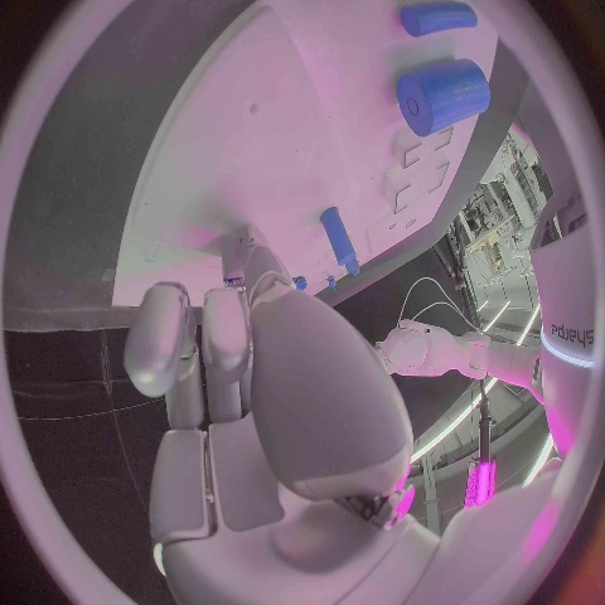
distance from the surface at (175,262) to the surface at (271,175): 4 inches
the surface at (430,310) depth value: 24 inches
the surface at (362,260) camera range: 13 inches
